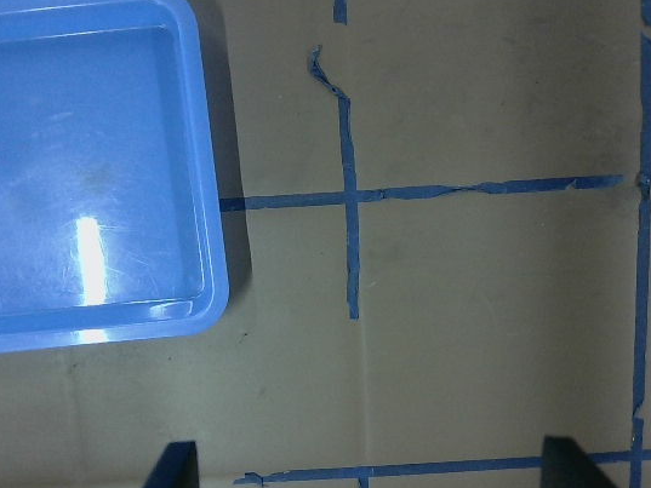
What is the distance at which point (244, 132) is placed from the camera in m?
0.445

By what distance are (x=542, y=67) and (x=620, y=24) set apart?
0.221 ft

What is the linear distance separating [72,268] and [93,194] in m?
0.064

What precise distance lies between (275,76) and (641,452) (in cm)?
44.6

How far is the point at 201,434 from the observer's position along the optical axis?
48.3 centimetres

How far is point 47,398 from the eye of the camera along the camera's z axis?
47.9cm

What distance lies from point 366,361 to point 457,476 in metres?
0.132

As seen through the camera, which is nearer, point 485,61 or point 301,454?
point 485,61

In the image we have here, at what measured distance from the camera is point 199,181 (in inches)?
16.65

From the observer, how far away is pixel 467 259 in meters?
0.459

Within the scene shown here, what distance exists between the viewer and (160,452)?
0.486 metres

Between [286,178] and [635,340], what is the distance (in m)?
0.322

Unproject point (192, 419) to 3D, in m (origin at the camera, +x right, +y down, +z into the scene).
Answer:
(-0.114, 0.151, 0.481)

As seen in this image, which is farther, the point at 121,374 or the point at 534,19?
the point at 121,374

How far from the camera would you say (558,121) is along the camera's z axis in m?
0.443

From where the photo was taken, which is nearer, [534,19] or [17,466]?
[534,19]

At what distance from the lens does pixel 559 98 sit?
44.1 cm

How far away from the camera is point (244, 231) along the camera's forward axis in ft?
1.498

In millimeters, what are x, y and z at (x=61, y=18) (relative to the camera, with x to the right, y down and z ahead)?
(-196, -168, 417)

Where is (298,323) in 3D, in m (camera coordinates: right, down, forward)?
(-0.022, 0.067, 0.468)

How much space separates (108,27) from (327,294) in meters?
0.270
